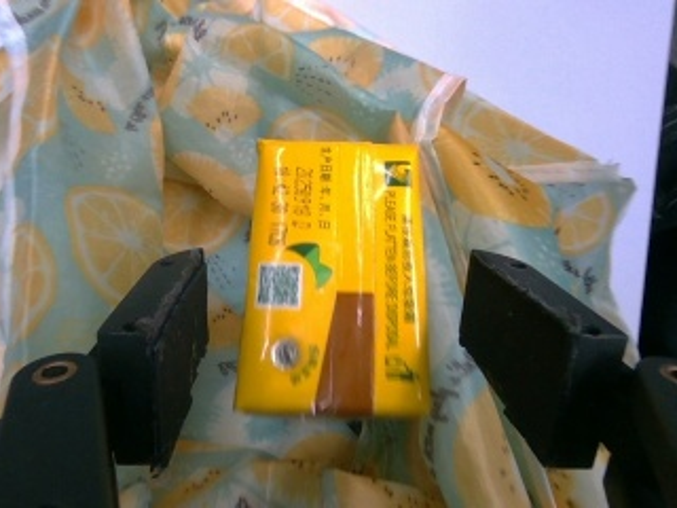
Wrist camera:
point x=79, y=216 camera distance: 13.5 centimeters
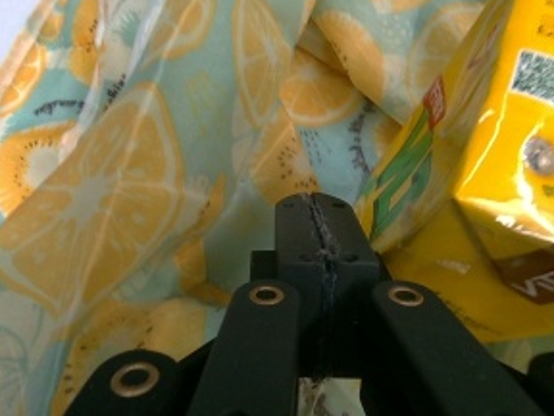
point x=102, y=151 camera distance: 8.3 centimeters
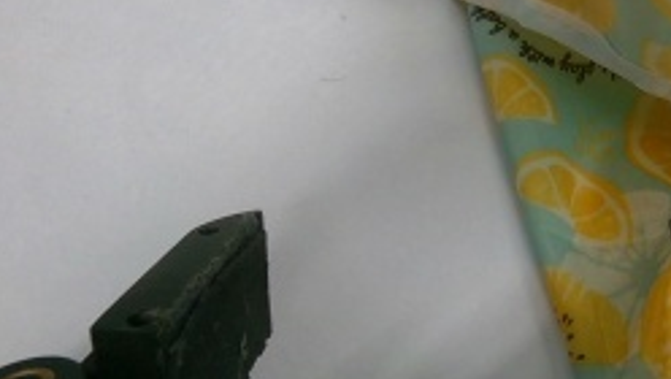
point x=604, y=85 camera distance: 14.9 centimeters
